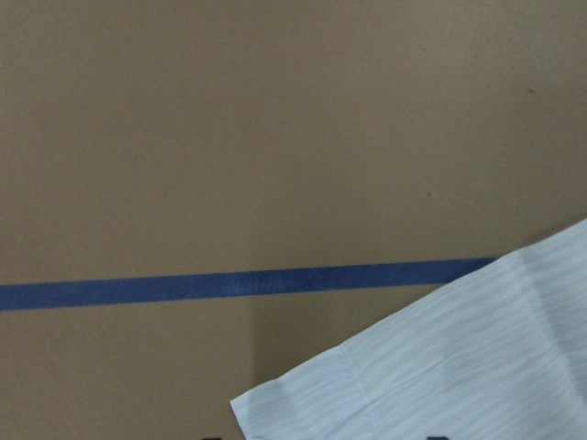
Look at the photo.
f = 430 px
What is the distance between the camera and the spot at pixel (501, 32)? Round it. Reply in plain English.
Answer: Looking through the camera, the spot at pixel (501, 32) is about 20 cm away.
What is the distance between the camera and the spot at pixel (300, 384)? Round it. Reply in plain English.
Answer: Looking through the camera, the spot at pixel (300, 384) is about 17 cm away.
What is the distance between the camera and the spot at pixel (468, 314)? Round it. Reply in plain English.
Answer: Looking through the camera, the spot at pixel (468, 314) is about 18 cm away.
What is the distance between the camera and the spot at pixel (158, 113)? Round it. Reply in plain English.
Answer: Looking through the camera, the spot at pixel (158, 113) is about 18 cm away.
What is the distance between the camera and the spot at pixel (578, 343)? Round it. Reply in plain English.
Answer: Looking through the camera, the spot at pixel (578, 343) is about 18 cm away.
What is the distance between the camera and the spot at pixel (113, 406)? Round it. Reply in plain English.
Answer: Looking through the camera, the spot at pixel (113, 406) is about 17 cm away.
